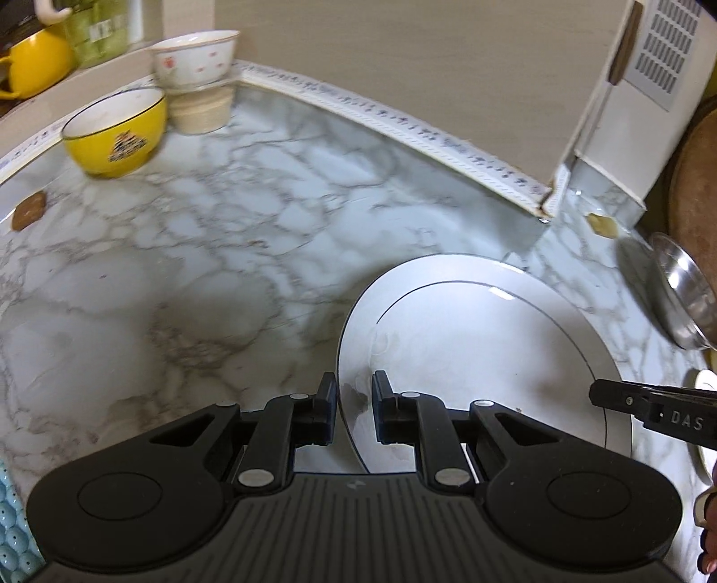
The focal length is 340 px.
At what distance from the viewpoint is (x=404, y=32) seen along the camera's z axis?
0.770ft

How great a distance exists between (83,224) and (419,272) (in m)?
0.332

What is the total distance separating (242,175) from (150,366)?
0.718ft

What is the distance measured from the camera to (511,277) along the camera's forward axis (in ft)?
0.765

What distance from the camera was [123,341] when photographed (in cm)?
19.9

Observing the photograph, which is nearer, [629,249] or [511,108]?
[511,108]

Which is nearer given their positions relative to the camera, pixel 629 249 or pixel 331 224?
pixel 331 224

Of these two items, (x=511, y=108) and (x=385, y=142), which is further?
(x=385, y=142)

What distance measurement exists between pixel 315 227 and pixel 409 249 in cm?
8.5

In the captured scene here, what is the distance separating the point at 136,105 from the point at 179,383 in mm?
363

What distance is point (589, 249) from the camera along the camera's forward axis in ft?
1.129

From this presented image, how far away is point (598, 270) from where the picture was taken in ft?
1.063

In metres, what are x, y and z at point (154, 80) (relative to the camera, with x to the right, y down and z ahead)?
(-0.276, -0.300, 0.329)

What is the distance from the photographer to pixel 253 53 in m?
0.349

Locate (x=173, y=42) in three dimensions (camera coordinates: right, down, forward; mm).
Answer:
(-241, -340, 298)

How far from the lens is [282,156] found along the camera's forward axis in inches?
13.84

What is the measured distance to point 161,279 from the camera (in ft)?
0.769

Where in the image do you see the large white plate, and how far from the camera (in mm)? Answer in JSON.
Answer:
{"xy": [484, 359], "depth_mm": 211}
